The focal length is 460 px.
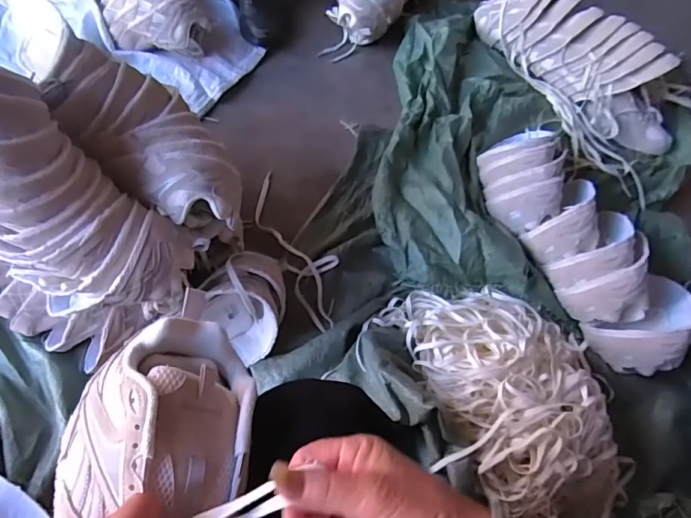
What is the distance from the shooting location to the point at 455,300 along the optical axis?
2.930 feet

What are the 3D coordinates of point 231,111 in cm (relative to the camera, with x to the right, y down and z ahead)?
(-27.7, -35.1, 109.9)

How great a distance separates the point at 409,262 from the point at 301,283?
20.7 centimetres

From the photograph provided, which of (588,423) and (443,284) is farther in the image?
(443,284)

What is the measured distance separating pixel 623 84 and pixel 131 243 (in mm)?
1156

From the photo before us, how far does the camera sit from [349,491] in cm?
25.0

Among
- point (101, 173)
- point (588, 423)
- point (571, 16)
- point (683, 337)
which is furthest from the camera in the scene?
point (571, 16)

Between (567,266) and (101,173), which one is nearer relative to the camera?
(101,173)

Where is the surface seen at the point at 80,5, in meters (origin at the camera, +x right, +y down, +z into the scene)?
(-0.672, -0.640, 1.131)

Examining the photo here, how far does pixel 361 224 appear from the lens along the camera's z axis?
960mm

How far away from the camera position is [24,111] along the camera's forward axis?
20.87 inches

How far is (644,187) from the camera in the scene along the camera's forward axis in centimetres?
113.0

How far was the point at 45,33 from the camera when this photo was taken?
2.200ft

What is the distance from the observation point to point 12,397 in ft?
2.130

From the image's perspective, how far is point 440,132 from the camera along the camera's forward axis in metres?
1.066

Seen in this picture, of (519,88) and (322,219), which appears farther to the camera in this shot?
(519,88)

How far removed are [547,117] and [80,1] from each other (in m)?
1.202

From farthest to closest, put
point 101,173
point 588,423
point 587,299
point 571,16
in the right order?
point 571,16 > point 587,299 > point 588,423 > point 101,173

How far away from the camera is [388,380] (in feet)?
2.229

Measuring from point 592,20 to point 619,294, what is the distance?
69.2 centimetres

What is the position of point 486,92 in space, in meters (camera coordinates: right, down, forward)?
(0.341, -0.407, 1.195)

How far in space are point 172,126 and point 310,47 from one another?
71.2 centimetres

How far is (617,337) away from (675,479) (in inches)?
9.12
